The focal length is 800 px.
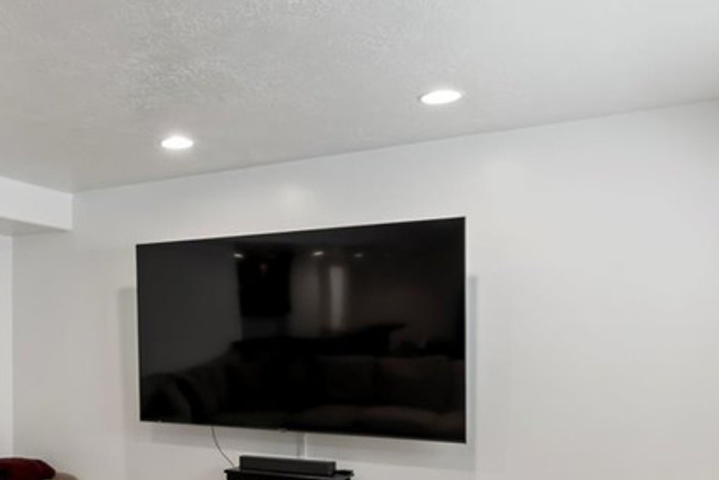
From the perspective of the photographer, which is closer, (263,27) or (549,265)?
(263,27)

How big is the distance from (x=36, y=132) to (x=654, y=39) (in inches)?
103

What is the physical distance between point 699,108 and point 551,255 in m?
0.83

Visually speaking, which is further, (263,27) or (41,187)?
(41,187)

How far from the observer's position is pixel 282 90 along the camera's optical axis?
3490 mm

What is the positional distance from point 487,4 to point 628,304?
1.79 metres

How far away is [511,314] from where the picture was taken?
4213 mm

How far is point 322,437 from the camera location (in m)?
4.52

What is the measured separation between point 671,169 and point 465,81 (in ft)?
3.64

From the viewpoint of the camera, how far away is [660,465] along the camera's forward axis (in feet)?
12.7

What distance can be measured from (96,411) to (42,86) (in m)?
2.57

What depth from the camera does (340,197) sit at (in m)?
4.62

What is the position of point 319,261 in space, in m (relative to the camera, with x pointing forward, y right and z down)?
(4.36, -0.23, 0.12)

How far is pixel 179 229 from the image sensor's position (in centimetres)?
494

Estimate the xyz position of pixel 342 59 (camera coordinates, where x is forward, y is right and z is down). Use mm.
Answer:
(3198, -92, -659)

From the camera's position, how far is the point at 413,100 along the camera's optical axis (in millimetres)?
3751

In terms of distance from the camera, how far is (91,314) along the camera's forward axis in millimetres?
5120

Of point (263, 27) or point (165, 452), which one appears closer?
point (263, 27)

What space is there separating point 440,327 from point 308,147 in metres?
1.20

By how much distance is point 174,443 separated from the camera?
4.78 m

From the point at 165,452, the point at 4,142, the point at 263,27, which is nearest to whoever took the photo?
the point at 263,27

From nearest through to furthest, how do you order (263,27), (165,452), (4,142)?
(263,27), (4,142), (165,452)

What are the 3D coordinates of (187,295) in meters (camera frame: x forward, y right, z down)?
(4.65, -1.01, 0.32)
